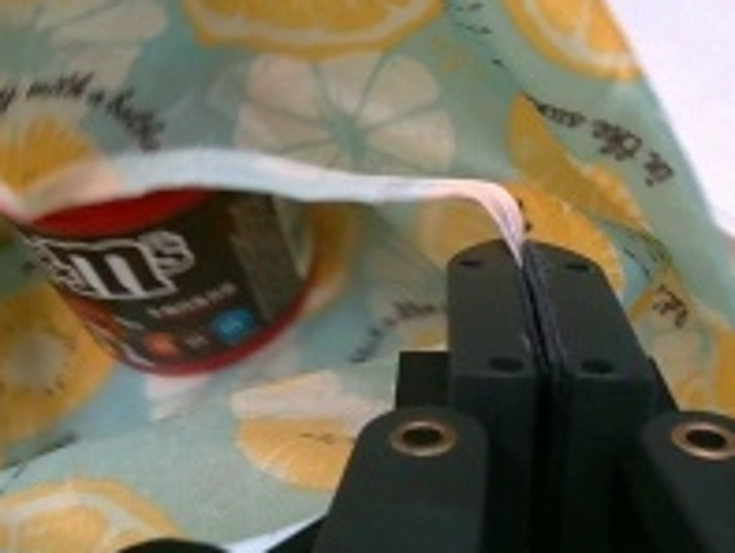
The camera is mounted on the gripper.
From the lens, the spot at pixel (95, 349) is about 8.4 inches away.
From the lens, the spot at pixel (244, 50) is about 6.1 inches away.
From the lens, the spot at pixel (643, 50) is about 10.1 inches away.
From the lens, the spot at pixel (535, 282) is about 4.1 inches away.
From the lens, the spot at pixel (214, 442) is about 7.0 inches away.
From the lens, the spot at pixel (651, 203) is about 4.8 inches away.
